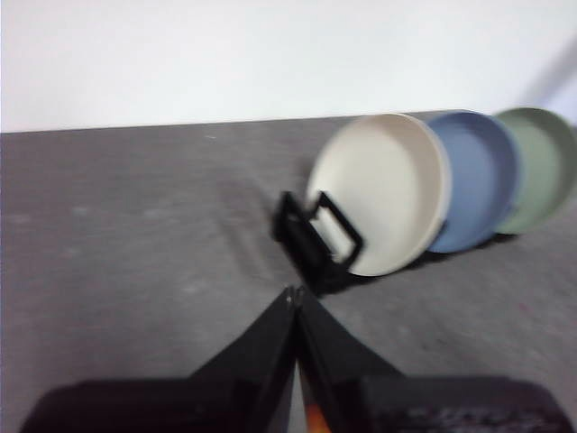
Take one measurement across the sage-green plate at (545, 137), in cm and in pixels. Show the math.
Real size ≈ 17.9 cm
Edges: (536, 108), (536, 225)
Apparent size = 225 − 108 = 117 px
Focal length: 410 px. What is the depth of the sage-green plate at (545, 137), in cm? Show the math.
Depth = focal length × real size ÷ apparent size = 410 × 17.9 ÷ 117 = 62.7 cm
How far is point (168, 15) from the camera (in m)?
0.60
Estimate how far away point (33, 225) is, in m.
0.49
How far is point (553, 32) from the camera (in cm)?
95.0
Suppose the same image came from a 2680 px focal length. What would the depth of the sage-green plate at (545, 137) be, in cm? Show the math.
Depth = focal length × real size ÷ apparent size = 2680 × 17.9 ÷ 117 = 410.0 cm
